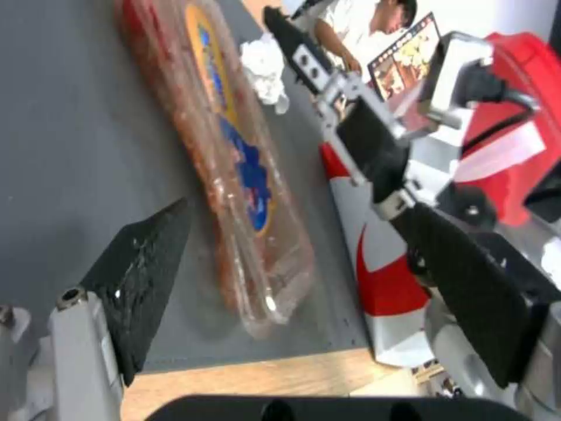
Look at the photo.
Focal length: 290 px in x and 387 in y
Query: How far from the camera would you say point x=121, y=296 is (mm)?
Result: 76 mm
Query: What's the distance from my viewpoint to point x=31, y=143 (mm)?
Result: 122 mm
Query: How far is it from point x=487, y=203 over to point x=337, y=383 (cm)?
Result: 17.0 cm
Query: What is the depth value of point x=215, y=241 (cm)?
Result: 19.6 cm
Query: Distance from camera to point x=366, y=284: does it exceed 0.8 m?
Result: no
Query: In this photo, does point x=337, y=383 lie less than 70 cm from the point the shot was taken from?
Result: yes
